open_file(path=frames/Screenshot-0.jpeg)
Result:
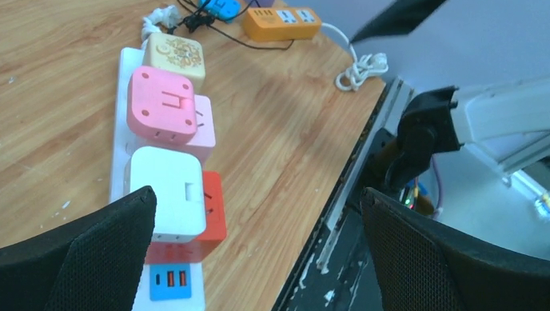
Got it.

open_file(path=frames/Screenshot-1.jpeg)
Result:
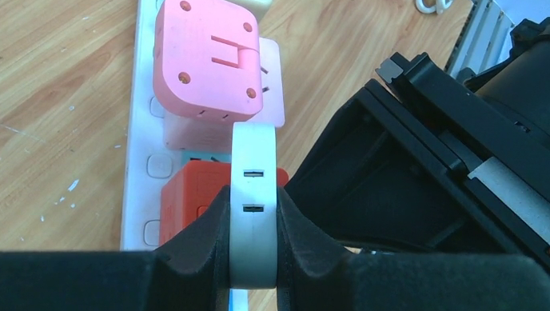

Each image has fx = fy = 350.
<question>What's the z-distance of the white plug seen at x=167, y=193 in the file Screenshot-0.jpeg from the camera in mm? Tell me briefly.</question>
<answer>That's 233 mm.</answer>
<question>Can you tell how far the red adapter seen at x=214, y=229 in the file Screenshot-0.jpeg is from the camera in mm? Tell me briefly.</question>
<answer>It's about 260 mm away.</answer>
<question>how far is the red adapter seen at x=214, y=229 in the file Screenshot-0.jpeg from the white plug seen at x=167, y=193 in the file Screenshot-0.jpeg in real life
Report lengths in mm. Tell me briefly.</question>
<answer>Just about 49 mm.</answer>
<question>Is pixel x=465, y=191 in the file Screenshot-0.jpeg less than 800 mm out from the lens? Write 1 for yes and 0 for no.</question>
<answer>1</answer>
